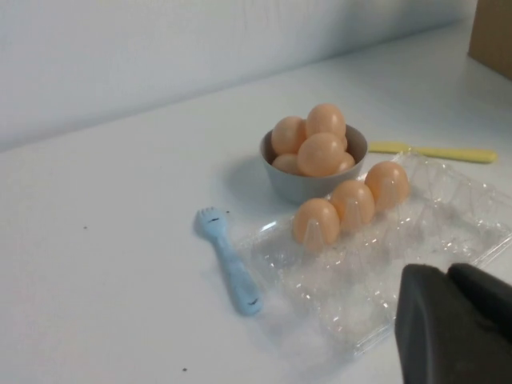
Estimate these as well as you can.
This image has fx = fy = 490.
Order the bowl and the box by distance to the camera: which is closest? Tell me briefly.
The bowl is the nearer one.
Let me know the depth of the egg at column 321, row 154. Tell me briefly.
The camera is 49.4 cm from the egg at column 321, row 154.
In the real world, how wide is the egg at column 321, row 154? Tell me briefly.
About 4.7 cm, judging by the image.
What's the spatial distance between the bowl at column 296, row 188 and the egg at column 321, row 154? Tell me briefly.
Somewhere around 4.7 cm.
